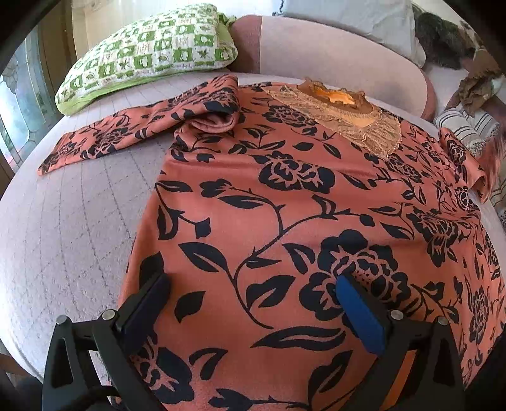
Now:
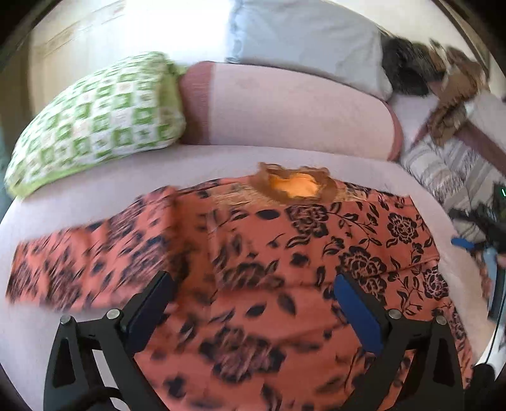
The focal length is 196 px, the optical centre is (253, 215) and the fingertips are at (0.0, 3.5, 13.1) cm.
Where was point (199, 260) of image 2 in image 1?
[253, 116]
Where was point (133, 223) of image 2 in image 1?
[199, 91]
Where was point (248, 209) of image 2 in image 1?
[295, 100]
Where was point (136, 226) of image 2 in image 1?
[201, 91]
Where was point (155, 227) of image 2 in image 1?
[221, 85]
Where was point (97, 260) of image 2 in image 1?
[155, 116]
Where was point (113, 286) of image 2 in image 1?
[172, 119]
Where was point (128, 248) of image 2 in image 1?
[193, 100]
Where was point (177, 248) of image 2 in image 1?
[237, 102]
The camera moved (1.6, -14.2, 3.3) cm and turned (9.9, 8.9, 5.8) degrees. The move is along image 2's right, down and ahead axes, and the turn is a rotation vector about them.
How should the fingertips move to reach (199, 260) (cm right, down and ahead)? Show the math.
Same point in image 1: (253, 116)
Lens distortion: too large to triangulate
Estimated depth ≈ 21.6 cm
Right of the camera ≈ -6.2 cm
Down from the camera ≈ 5.1 cm
From the fingertips = (right, down, depth) − fingertips = (-6.2, 5.1, 21.6) − (0.0, 3.5, 13.1) = (-6.2, 1.6, 8.5) cm
Between the fingers? no
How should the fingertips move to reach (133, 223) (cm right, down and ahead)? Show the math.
Same point in image 1: (199, 91)
Lens distortion: too large to triangulate
Estimated depth ≈ 22.1 cm
Right of the camera ≈ -15.6 cm
Down from the camera ≈ 1.0 cm
From the fingertips = (right, down, depth) − fingertips = (-15.6, 1.0, 22.1) − (0.0, 3.5, 13.1) = (-15.6, -2.5, 9.0) cm
Between the fingers? no
